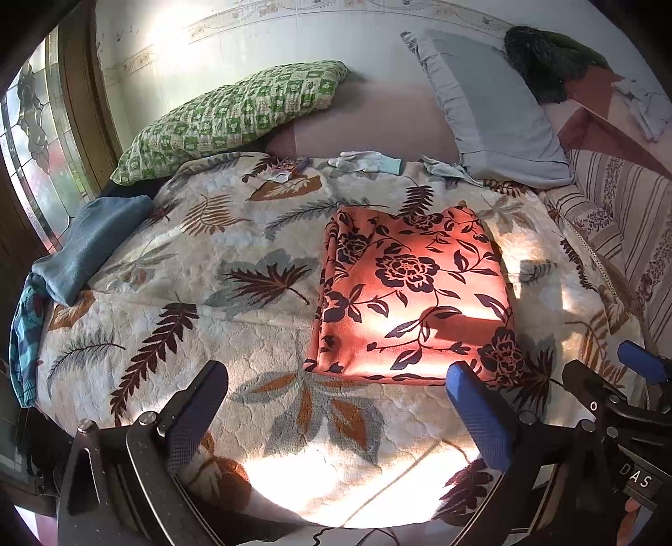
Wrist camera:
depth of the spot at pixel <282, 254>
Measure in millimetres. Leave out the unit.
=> 378
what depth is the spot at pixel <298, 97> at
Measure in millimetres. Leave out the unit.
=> 477
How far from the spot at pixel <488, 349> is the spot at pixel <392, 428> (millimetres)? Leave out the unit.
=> 124
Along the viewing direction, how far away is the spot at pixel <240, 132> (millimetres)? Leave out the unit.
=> 511
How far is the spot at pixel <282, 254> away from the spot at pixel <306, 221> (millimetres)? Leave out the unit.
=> 89
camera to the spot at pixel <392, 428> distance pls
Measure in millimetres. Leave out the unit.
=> 216
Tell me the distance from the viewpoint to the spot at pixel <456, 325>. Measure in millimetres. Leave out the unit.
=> 243
